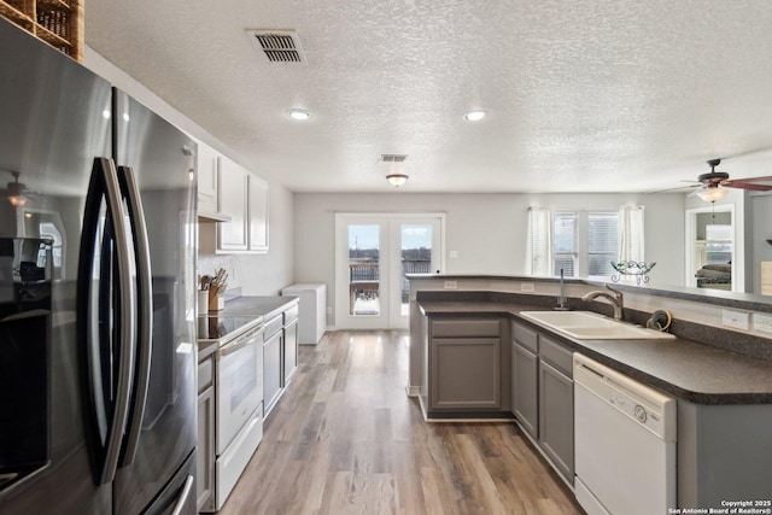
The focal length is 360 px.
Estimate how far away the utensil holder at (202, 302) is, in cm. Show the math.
Edge pixels: (203, 290), (202, 315)
True span ≈ 18.4 cm
Span in the image = √((203 − 202)² + (315 − 290)²) = 25 px
Depth = focal length × true span ÷ span in the image = 360 × 18.4 ÷ 25 = 265.0 cm
